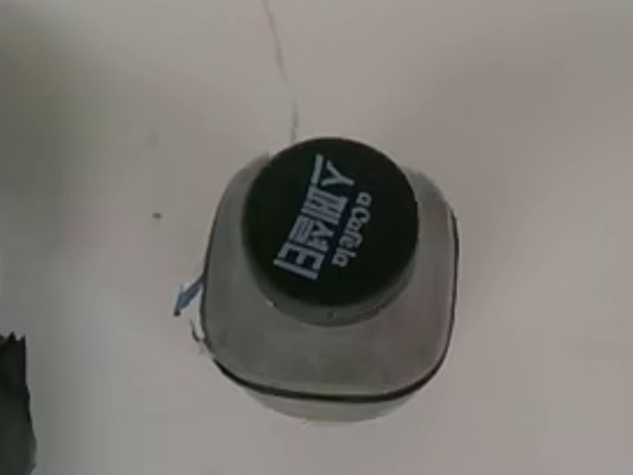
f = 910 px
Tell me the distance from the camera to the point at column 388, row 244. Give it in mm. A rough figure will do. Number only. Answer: 193
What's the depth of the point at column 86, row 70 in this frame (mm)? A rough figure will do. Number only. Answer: 387
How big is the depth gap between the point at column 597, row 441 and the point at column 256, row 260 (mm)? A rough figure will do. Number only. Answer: 147
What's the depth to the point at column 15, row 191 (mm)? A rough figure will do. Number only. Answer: 375
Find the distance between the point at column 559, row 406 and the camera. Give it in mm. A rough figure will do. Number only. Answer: 345
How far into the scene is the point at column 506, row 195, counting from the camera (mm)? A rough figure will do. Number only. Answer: 368
